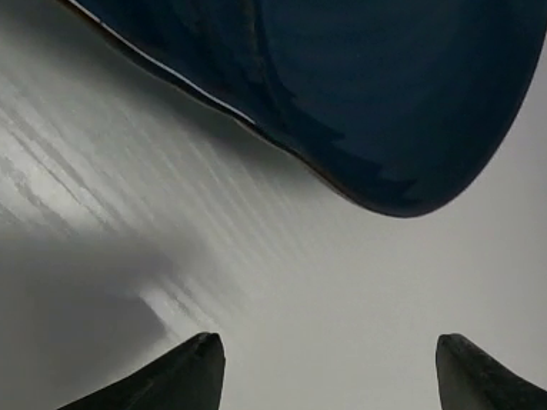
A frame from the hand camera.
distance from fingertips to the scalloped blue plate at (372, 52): 3.5 in.
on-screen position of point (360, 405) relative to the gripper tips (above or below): Below.
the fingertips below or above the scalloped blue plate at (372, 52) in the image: Below.
